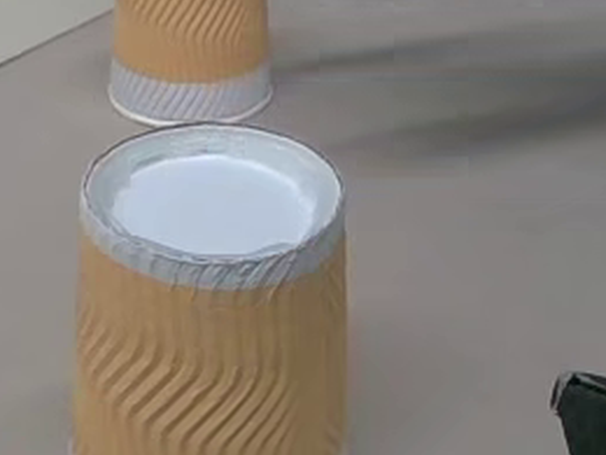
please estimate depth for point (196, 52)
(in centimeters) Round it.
Depth: 36cm.
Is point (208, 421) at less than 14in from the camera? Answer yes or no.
yes
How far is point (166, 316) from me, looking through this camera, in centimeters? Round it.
The camera is 17cm from point (166, 316).
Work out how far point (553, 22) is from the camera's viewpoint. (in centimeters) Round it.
About 48cm.
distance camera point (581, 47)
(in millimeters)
459mm or so.
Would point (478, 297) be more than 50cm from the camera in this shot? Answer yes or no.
no
